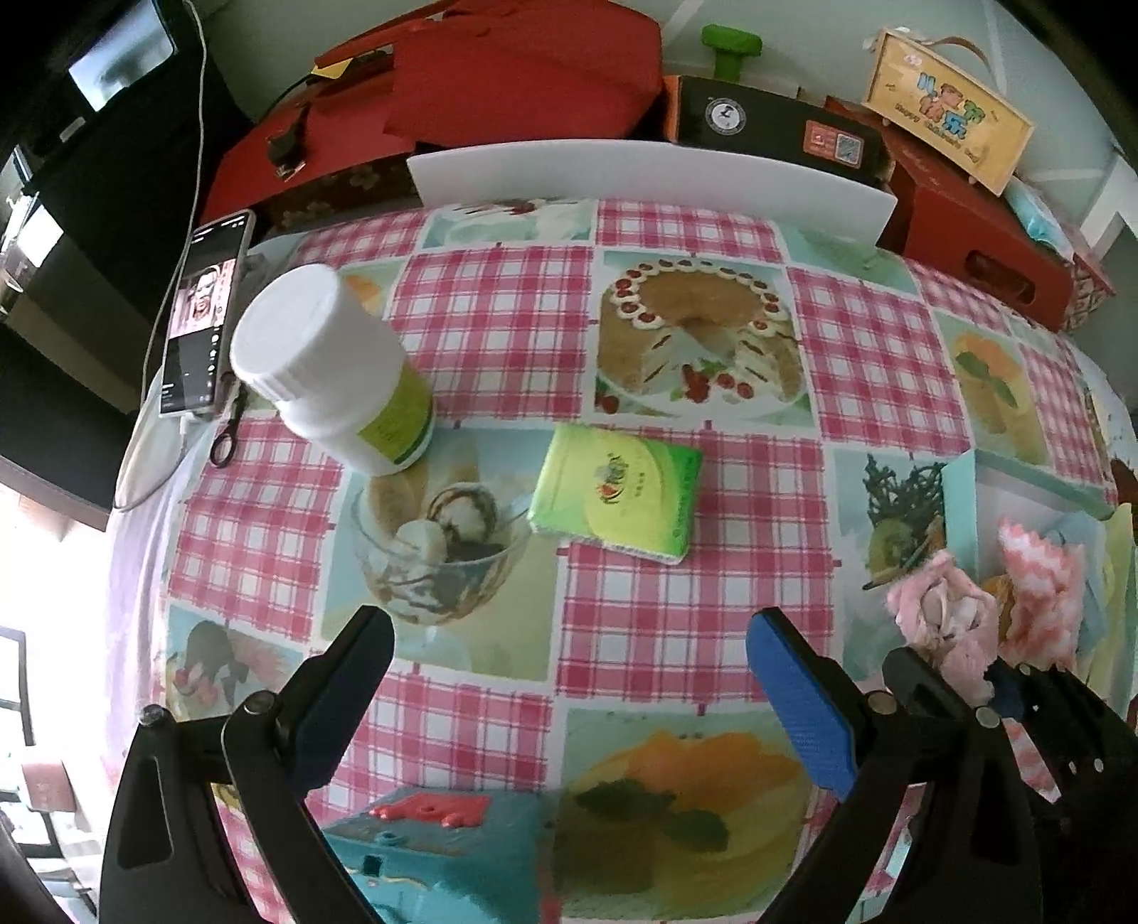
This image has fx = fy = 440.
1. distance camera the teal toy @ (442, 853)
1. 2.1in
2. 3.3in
2
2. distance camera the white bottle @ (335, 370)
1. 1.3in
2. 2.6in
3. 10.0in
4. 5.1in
4
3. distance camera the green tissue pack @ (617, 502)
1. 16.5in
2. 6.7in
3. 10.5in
2
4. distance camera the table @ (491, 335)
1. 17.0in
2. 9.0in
2
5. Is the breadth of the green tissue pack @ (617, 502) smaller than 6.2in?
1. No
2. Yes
2
